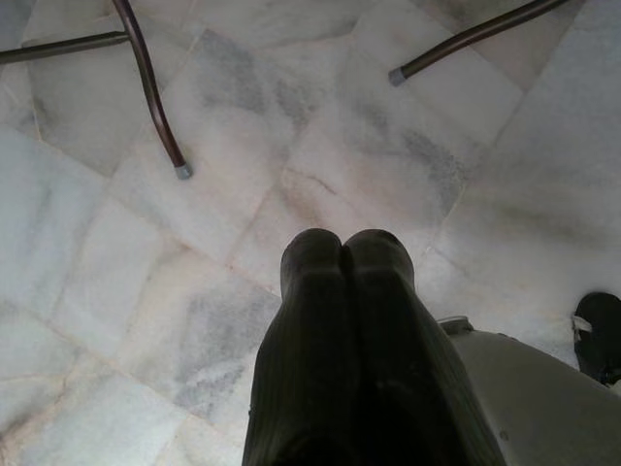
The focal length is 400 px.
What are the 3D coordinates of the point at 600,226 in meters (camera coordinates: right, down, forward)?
(0.433, -0.009, 0.583)

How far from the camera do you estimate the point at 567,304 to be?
581 mm

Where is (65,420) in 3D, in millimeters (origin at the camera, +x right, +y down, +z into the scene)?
(-425, 323, 665)

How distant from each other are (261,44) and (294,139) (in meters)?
0.18

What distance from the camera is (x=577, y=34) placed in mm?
608

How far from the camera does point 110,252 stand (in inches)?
26.58

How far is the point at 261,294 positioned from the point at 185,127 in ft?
1.03

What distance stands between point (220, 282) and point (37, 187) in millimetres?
389

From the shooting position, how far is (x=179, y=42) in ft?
2.25

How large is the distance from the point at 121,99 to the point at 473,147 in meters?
0.61

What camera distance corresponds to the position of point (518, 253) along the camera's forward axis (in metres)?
0.59

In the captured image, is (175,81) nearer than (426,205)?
No

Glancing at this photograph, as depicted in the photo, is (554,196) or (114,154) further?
(114,154)

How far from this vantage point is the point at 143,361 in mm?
655

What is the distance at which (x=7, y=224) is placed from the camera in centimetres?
70.5

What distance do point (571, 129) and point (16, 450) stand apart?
1.06 meters

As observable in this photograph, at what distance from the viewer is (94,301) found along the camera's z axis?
2.208 feet

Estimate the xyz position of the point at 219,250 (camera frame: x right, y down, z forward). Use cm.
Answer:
(-15.5, 3.1, 65.0)

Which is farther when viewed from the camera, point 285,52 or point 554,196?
point 285,52

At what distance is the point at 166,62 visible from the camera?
687 mm

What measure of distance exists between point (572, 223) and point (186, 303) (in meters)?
0.62
